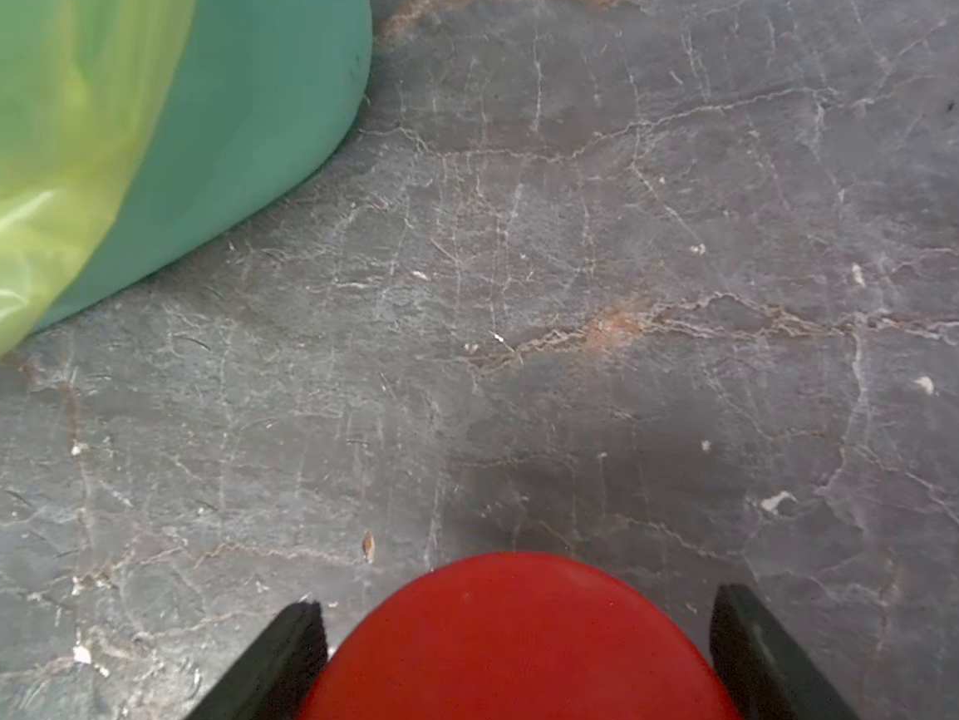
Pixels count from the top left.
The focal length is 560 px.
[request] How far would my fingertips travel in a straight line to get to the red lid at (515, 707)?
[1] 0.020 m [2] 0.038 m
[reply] [1]
